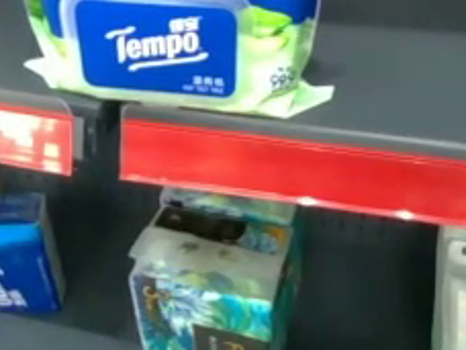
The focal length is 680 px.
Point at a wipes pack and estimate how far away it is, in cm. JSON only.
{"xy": [174, 25], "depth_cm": 38.2}
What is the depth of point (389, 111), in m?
0.42
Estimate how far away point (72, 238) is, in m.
0.91
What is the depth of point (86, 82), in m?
0.41
